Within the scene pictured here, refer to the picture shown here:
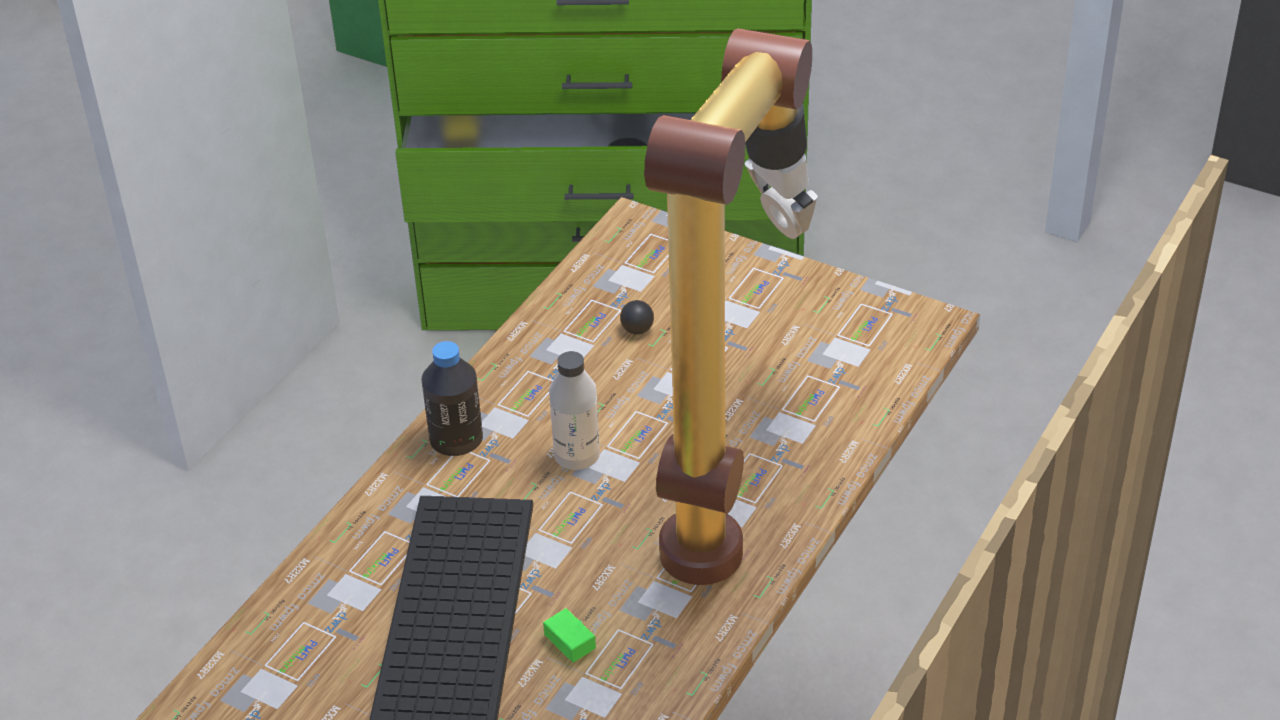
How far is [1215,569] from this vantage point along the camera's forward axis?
3480mm

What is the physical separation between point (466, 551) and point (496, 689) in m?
0.197

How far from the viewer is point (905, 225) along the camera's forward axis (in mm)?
4205

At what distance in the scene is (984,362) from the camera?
3.886 m

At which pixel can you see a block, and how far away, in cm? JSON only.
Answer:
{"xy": [569, 635], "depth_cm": 215.8}

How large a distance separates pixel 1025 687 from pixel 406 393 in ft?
6.270

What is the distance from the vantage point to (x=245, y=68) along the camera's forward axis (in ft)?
11.454

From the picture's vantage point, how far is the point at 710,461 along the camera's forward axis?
2.135 m

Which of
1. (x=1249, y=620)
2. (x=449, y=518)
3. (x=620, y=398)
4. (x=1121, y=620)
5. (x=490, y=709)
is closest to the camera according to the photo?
(x=490, y=709)

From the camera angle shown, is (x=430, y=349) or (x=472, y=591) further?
(x=430, y=349)

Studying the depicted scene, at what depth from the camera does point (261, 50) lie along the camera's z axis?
351.5 cm

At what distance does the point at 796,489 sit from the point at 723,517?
0.519ft

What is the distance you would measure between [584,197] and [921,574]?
2.878ft

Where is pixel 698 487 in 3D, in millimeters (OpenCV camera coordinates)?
(61, 134, 2148)

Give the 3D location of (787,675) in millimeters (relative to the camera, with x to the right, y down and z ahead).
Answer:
(240, 514, 3335)

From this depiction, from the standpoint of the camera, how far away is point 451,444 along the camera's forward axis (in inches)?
93.87

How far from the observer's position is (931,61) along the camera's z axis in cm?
464.9
